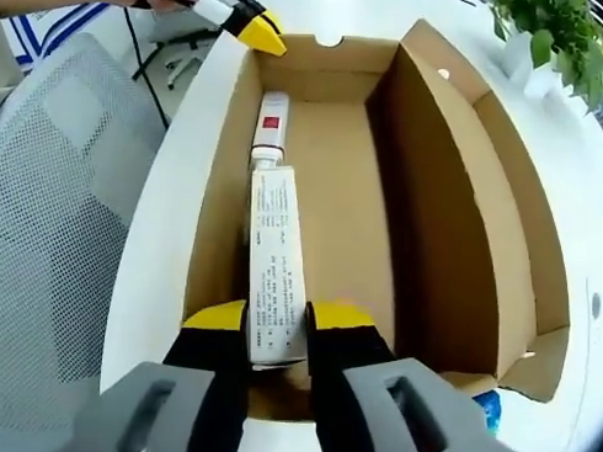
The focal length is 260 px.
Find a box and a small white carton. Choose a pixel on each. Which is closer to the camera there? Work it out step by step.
Box: pixel (428, 227), depth: about 16.6 cm
Small white carton: pixel (278, 335), depth: about 10.1 cm
Depths: 10.1 < 16.6
Closer: small white carton
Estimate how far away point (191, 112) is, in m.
0.302
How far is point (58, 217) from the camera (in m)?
0.180
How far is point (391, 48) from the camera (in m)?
0.218
